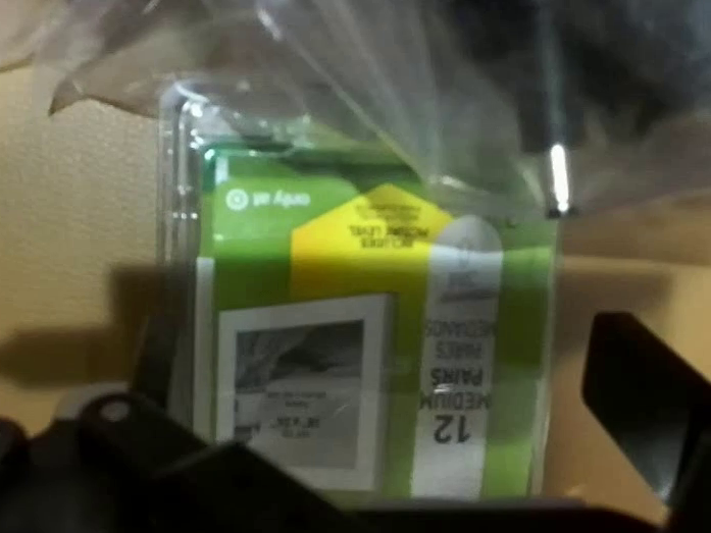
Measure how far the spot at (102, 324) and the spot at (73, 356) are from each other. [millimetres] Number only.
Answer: 12
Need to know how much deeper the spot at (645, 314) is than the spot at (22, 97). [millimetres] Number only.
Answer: 36
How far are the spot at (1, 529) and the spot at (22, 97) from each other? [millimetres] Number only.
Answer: 115
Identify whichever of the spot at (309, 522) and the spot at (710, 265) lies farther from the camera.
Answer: spot at (710, 265)
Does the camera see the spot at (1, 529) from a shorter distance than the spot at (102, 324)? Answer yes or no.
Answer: yes
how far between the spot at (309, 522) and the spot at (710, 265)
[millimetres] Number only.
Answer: 159
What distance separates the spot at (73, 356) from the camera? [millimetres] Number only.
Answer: 188
